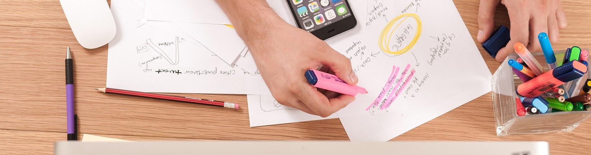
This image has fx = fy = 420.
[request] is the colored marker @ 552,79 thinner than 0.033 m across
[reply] Yes.
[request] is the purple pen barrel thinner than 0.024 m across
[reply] Yes.
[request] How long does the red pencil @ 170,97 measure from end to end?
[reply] 0.199 m.
